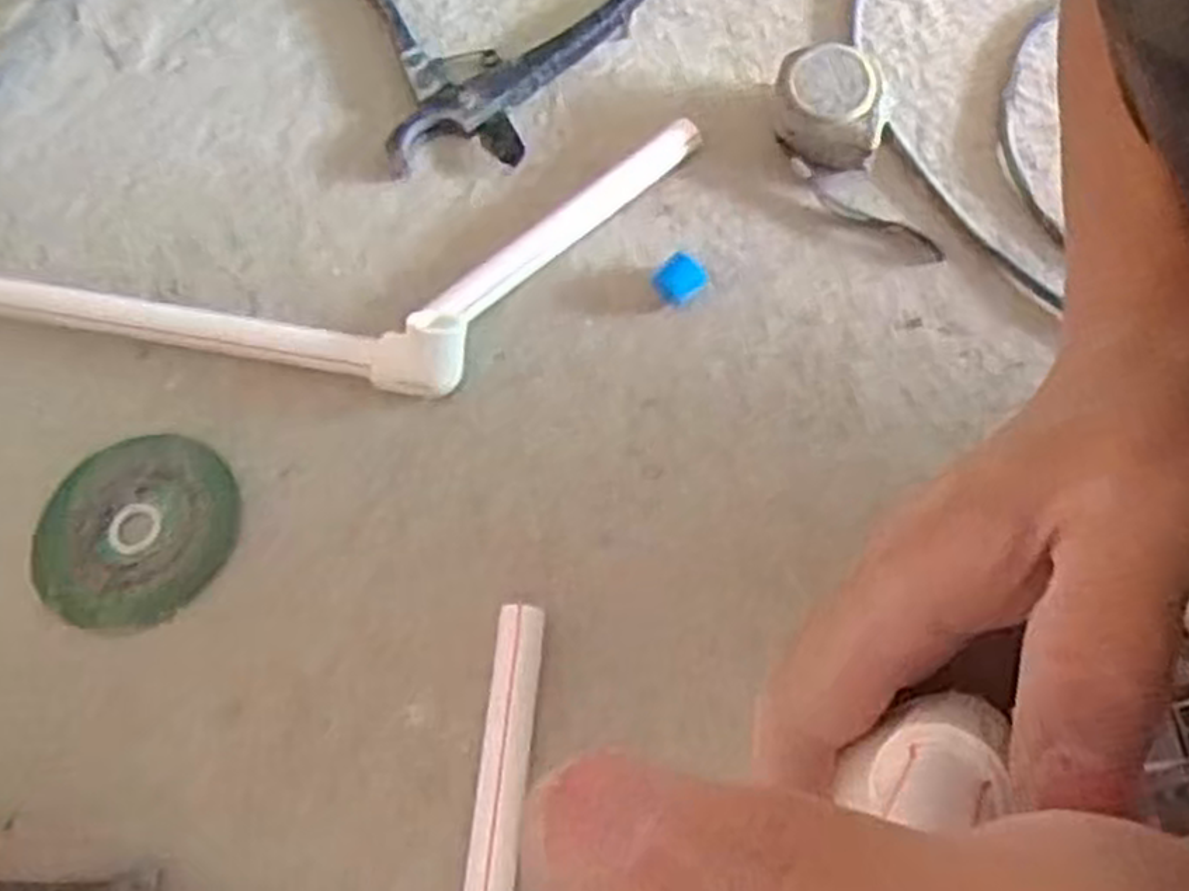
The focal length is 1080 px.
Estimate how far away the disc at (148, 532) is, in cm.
51.6
